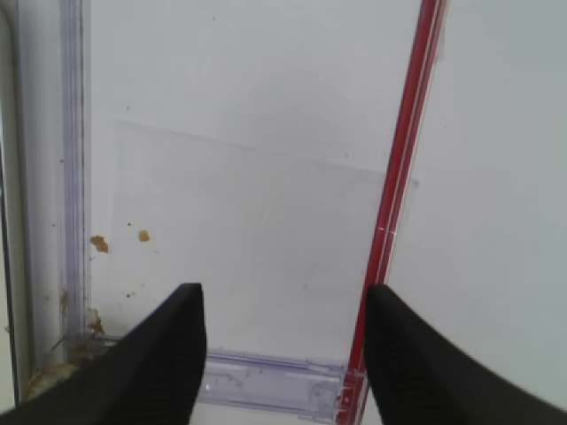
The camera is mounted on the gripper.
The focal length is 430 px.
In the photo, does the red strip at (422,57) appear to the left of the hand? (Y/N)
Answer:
N
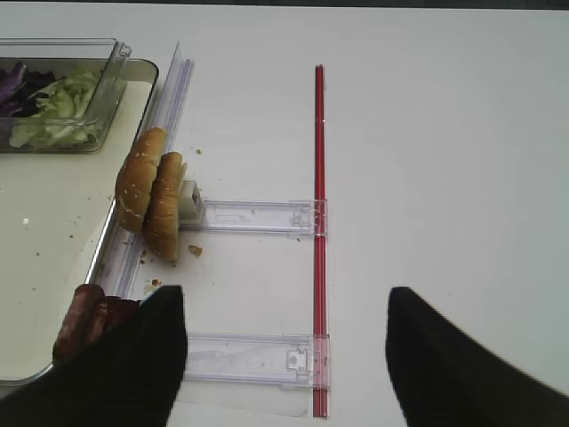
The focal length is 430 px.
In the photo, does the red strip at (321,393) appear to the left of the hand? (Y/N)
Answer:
N
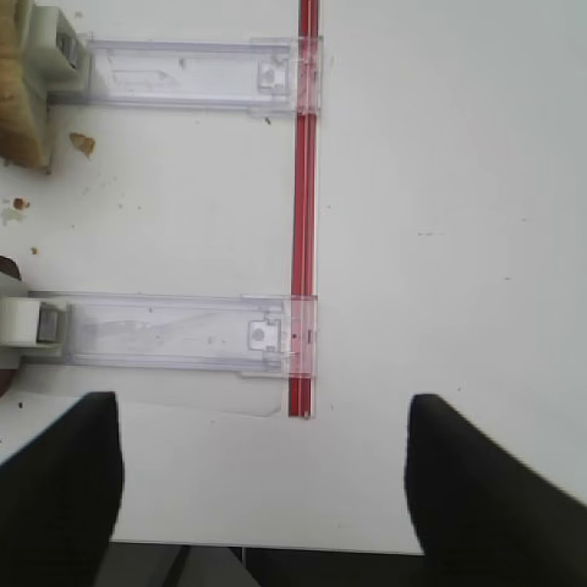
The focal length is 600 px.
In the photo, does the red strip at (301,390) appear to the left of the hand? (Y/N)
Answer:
N
